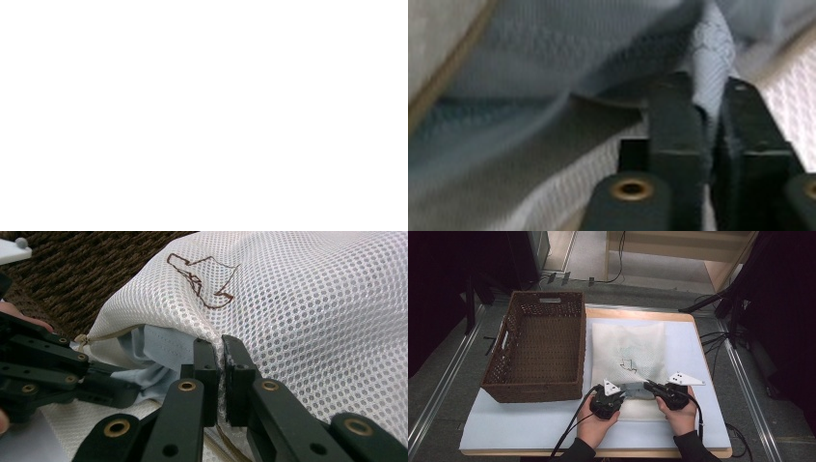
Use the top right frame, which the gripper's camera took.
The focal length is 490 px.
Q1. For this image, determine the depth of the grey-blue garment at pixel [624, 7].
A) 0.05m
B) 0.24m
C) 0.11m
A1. C)

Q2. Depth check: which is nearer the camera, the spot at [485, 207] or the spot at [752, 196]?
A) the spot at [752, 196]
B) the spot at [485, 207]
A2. A)

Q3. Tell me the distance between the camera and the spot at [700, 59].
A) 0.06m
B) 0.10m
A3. B)

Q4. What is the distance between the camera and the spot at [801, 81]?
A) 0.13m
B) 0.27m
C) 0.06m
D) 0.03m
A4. A)

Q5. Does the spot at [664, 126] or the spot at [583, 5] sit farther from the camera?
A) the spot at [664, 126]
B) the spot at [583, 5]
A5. B)

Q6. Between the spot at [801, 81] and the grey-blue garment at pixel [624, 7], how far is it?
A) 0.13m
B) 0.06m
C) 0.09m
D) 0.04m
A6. B)

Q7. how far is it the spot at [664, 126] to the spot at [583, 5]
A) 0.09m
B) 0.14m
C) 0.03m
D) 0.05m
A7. D)

